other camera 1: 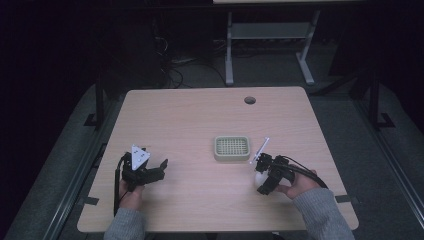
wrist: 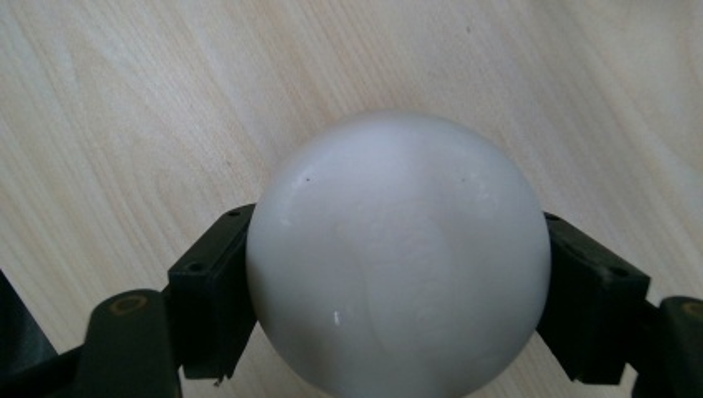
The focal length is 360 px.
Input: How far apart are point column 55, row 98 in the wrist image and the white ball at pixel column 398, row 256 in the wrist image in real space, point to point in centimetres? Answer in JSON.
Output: {"result_cm": 13.5}
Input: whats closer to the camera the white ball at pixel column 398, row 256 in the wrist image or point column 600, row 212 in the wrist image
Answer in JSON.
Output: {"result": "white ball at pixel column 398, row 256 in the wrist image"}
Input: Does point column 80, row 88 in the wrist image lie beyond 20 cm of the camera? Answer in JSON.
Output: {"result": false}
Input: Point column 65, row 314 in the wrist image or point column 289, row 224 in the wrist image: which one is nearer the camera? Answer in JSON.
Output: {"result": "point column 289, row 224 in the wrist image"}
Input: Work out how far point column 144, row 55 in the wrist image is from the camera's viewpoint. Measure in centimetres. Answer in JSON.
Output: {"result_cm": 12.3}
